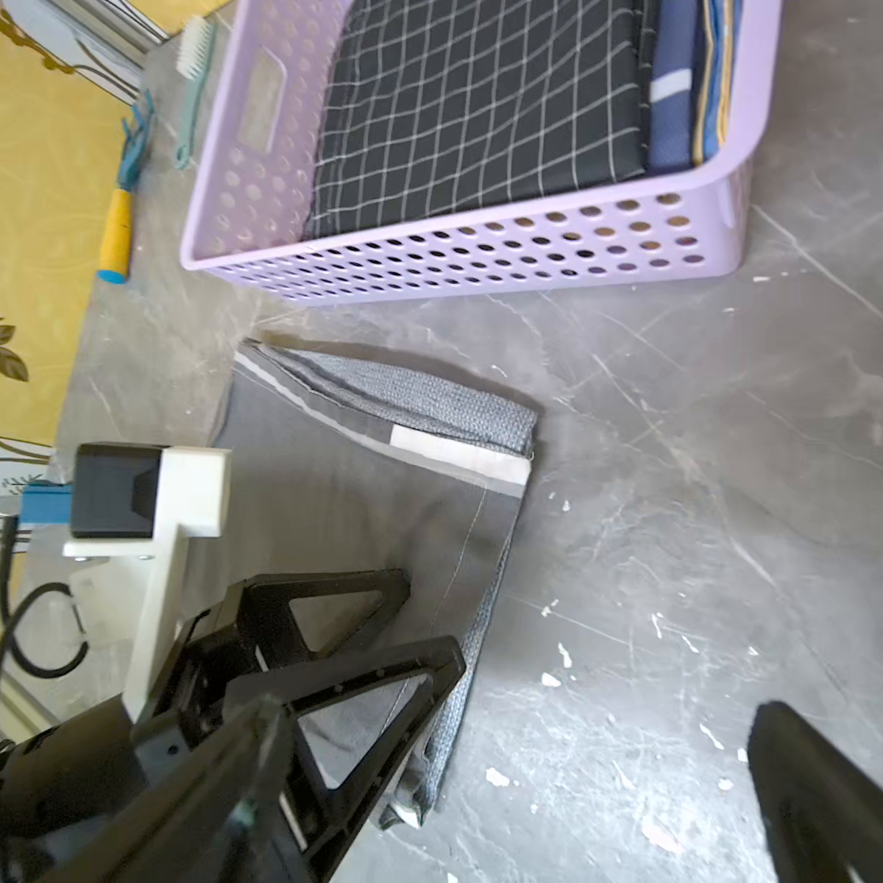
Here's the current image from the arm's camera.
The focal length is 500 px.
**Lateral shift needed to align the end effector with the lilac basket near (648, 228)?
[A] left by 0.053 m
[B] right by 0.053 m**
[B]

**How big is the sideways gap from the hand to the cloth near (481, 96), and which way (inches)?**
Left by 0.7 in

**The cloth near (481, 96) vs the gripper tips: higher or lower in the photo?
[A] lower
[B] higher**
[B]

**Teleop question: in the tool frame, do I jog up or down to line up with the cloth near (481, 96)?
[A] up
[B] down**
[A]

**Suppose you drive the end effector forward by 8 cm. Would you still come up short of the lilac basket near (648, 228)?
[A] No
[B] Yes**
[B]

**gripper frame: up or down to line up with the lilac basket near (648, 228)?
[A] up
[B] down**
[A]

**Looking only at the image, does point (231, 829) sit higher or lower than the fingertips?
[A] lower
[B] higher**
[A]

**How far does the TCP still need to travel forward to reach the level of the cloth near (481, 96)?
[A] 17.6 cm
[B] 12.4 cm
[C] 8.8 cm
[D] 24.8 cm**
[D]

